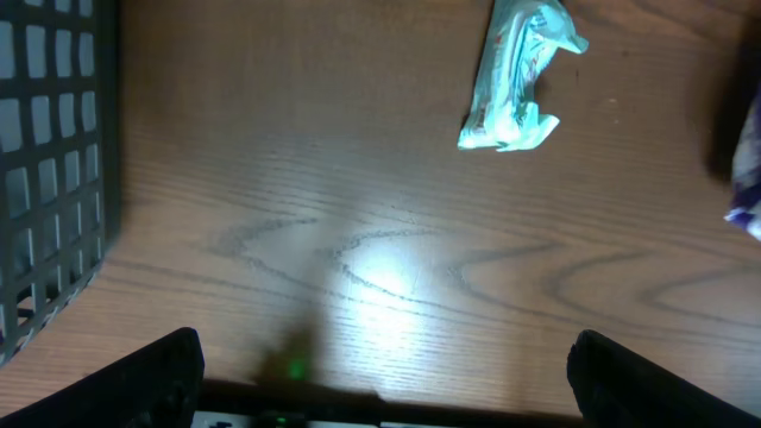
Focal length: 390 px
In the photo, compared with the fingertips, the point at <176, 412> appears lower.
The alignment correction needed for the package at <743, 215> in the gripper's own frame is 26.8cm to the right and 5.4cm down.
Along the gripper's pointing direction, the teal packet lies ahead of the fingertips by 20.4cm.
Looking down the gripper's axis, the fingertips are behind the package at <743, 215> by 18.5cm.
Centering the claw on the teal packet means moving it 9.6cm to the right and 7.1cm up.
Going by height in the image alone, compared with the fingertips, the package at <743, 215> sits higher.
